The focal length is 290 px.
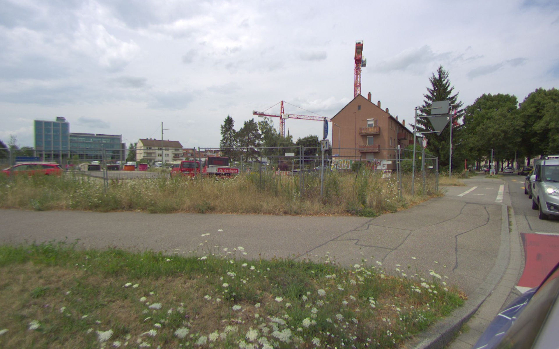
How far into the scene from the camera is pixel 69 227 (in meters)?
6.59

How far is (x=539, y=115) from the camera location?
58220mm

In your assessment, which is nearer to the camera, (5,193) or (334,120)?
(5,193)

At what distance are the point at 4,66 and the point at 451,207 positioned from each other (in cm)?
1095

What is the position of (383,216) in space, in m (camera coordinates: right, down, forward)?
(3.01, 1.23, 8.11)

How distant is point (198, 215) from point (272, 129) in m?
64.4

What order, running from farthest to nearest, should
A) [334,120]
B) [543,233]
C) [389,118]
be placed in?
[334,120]
[389,118]
[543,233]

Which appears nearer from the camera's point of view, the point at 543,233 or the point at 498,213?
the point at 543,233

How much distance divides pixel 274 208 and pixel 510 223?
243 inches

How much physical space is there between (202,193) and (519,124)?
2622 inches

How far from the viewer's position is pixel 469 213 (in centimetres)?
858

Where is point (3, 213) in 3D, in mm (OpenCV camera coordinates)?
(-7660, 1158, 8119)

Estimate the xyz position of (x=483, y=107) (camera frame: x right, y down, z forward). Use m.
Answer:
(48.55, -14.25, 67.50)

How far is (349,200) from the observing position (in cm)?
877

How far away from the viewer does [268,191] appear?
9.59 meters

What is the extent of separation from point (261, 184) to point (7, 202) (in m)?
8.36

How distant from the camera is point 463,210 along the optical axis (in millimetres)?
9244

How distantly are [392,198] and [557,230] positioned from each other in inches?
153

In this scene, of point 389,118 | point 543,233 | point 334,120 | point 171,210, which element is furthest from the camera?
point 334,120

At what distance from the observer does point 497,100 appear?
63816 mm

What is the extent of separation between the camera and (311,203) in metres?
8.68

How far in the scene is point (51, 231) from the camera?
6267 mm

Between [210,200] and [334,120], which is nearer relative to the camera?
[210,200]
